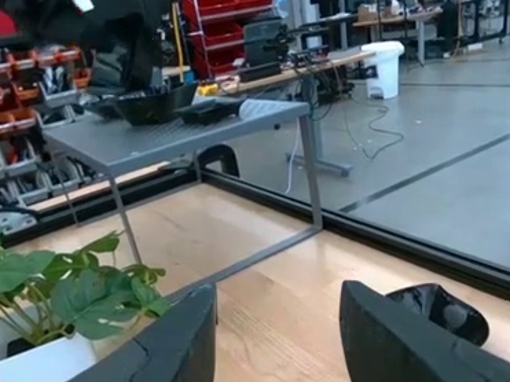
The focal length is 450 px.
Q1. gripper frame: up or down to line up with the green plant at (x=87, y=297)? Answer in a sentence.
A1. To aim directly at the green plant at (x=87, y=297), the end effector must shift, in its own frame, down.

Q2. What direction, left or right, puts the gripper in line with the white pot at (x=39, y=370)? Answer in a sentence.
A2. The side of the gripper that the white pot at (x=39, y=370) is on is the left.

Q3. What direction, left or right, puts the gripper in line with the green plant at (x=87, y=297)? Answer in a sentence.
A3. The side of the gripper that the green plant at (x=87, y=297) is on is the left.

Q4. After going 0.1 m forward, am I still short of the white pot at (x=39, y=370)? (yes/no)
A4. Yes

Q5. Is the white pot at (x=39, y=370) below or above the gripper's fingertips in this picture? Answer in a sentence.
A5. In the picture, the white pot at (x=39, y=370) is below the gripper's fingertips.

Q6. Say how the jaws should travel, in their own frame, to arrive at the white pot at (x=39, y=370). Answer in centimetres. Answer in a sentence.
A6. Using the gripper's own axes, the move from the fingertips to the white pot at (x=39, y=370) is 15.2 cm to the left, 16.0 cm down and 17.1 cm forward.

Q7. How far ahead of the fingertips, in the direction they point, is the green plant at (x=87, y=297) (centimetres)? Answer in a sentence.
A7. The green plant at (x=87, y=297) lies ahead of the gripper tips, along the gripper axis, by 16.8 cm.

